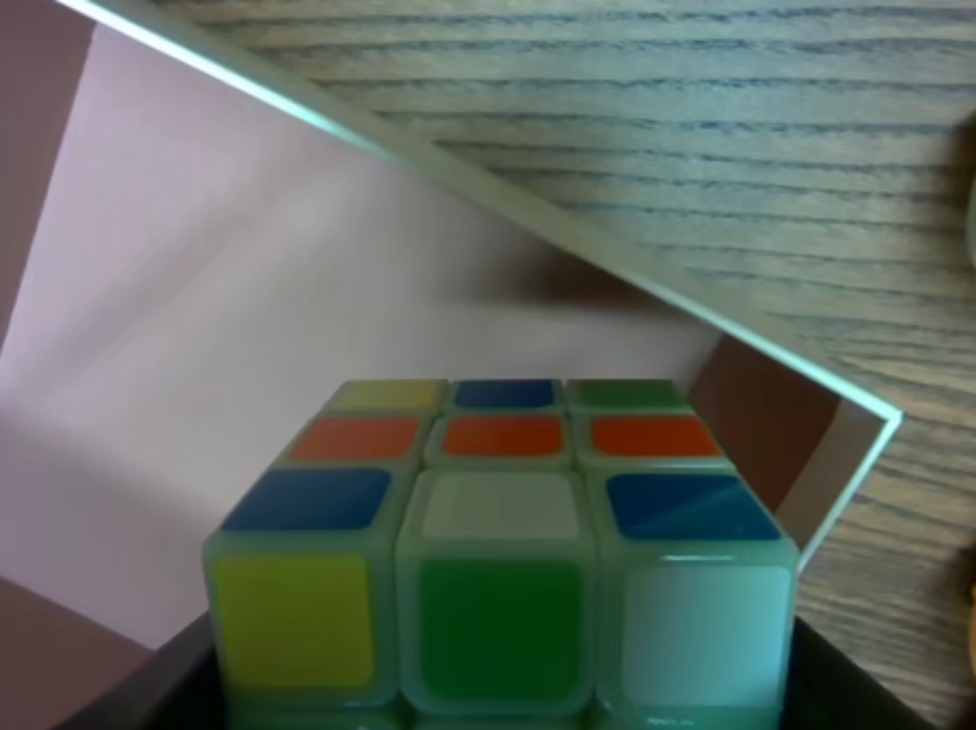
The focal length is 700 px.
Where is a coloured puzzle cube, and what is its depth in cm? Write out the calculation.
Position in the image: (496, 537)
Opposite edges: (399, 592), (593, 592)
Span in pixels = 593 − 399 = 194 px
Actual span ≈ 1.7 cm
Depth = focal length × actual span ÷ span in pixels = 700 × 1.7 ÷ 194 = 6.1 cm
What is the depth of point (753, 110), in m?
0.174
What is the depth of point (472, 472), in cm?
7.5
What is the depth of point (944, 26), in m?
0.165
